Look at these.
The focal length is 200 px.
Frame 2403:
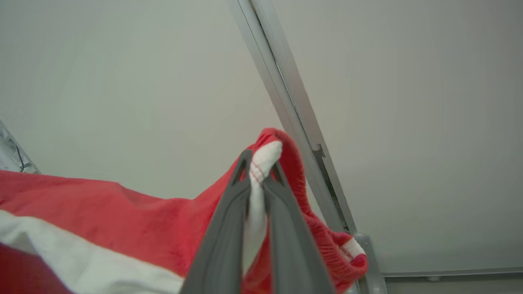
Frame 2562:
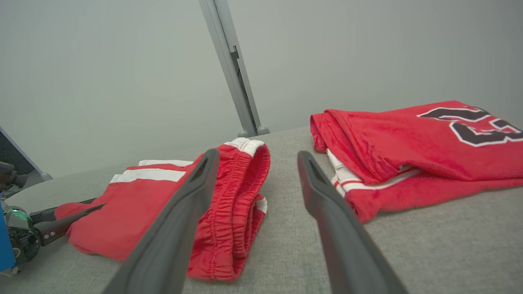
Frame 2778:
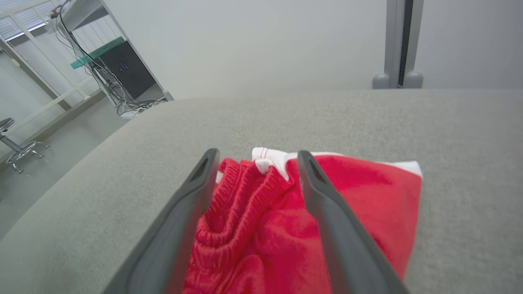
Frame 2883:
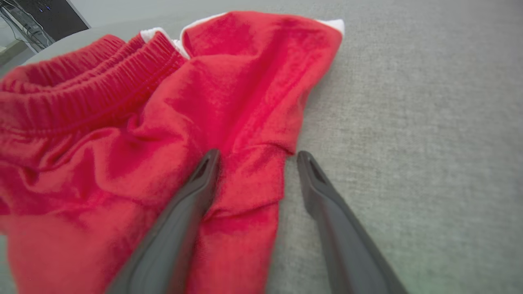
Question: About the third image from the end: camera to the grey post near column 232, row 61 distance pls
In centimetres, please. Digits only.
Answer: 59.2

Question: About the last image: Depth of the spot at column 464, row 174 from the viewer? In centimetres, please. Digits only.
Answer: 8.0

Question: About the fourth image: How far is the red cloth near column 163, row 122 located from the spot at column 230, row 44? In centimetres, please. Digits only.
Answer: 6.3

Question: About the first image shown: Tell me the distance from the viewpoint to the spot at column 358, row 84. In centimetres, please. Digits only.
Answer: 37.2

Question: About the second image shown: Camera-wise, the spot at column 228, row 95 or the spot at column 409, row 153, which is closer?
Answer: spot at column 409, row 153

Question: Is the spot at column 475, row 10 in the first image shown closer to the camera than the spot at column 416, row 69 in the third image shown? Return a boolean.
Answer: true

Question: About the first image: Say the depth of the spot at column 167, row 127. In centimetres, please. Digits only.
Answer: 52.2

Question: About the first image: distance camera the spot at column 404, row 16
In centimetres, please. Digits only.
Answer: 31.5

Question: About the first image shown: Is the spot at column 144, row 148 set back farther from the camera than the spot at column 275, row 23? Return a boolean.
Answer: true

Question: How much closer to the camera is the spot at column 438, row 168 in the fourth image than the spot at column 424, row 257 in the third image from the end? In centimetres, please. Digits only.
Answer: 6.1

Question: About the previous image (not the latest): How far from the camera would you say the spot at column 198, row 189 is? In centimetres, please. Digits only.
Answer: 7.9

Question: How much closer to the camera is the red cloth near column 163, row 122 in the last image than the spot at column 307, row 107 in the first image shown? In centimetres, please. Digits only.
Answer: 31.4

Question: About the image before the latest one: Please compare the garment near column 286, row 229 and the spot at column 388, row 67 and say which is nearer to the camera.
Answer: garment near column 286, row 229

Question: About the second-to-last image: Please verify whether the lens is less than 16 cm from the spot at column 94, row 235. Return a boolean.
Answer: false

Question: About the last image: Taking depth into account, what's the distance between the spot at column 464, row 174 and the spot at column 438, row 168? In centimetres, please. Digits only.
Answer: 0.9

